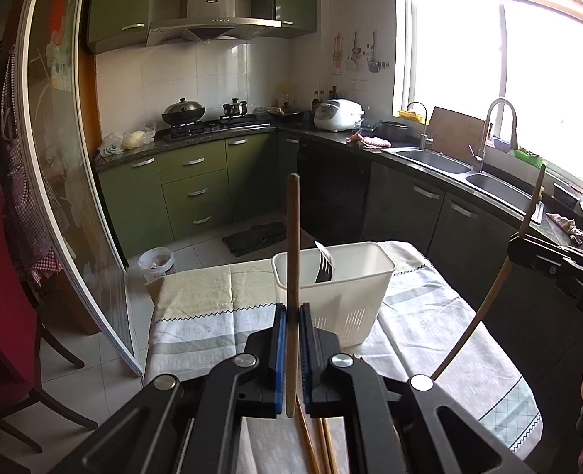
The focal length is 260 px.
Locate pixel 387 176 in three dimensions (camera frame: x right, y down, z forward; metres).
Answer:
(0.430, -0.276, 1.068)

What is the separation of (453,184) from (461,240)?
21.9 cm

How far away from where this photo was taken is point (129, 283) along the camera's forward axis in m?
1.442

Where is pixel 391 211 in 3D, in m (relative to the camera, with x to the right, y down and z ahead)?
(0.463, -0.121, 1.115)

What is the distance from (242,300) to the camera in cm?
44.9

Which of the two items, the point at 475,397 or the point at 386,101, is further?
the point at 386,101

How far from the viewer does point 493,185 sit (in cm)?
93.7

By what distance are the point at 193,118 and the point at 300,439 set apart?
182.7cm

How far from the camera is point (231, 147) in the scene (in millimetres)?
1617

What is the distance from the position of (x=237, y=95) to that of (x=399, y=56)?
1.347 metres

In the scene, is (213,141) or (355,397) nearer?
(355,397)

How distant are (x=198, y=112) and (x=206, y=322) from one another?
160.2cm

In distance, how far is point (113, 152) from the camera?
4.340 ft

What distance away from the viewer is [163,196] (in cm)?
150.7

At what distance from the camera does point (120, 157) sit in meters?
1.230

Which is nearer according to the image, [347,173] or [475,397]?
[475,397]

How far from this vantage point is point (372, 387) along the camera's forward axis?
0.208ft

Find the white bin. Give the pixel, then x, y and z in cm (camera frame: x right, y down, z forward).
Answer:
(359, 291), at (7.9, 6.3, 28.5)
